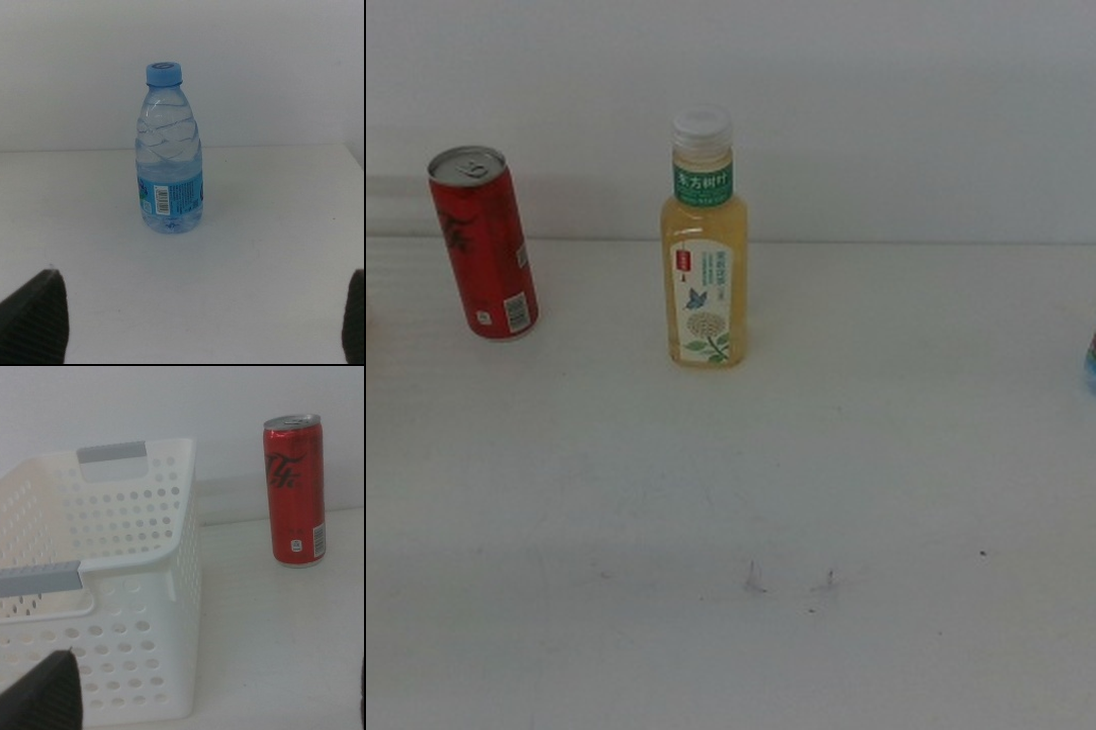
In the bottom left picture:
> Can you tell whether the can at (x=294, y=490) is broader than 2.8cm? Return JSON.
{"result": true}
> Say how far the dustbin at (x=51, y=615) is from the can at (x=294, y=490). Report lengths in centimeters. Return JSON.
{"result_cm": 26.8}
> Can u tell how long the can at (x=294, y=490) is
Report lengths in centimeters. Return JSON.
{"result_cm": 15.1}
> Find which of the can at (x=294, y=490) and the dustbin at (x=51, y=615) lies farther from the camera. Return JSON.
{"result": "can"}
